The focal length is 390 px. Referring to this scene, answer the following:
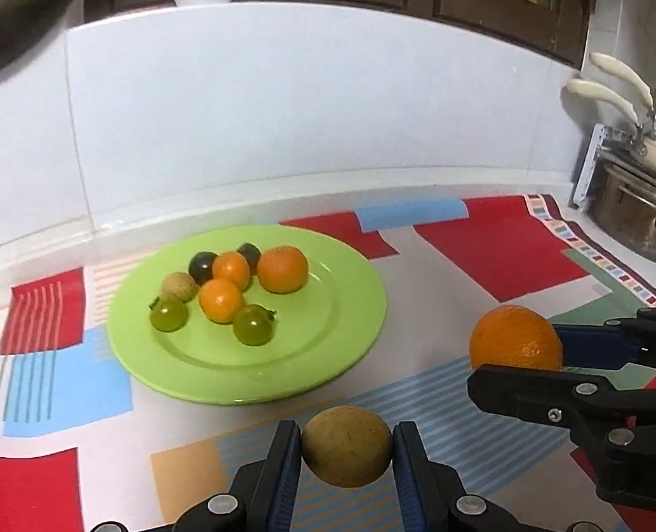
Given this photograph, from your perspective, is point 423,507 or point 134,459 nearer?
point 423,507

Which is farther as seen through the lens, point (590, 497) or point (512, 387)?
point (590, 497)

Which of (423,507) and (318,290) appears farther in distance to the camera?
(318,290)

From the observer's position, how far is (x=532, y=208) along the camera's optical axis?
52.9cm

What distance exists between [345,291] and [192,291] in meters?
0.12

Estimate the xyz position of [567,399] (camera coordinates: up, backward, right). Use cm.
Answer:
(-4.0, -10.2, 7.6)

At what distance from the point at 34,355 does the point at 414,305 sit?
0.33 metres

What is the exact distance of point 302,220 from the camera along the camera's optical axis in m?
0.42

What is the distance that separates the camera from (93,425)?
206mm

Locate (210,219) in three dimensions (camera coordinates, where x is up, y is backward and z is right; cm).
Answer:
(4.9, -38.1, -11.8)

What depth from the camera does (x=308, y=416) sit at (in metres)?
0.23

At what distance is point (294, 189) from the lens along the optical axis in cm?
41.5

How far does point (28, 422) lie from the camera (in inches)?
7.71

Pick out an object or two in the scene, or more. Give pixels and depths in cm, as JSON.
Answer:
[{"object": "small tan-brown fruit", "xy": [347, 446], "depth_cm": 10.0}, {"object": "orange", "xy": [515, 340], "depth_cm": 13.4}, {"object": "green plate", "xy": [350, 340], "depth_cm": 26.4}]

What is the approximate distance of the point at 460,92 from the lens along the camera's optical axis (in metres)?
0.43

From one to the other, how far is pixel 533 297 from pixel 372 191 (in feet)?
0.69

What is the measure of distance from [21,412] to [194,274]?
0.18m

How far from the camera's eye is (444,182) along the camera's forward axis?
1.576 feet
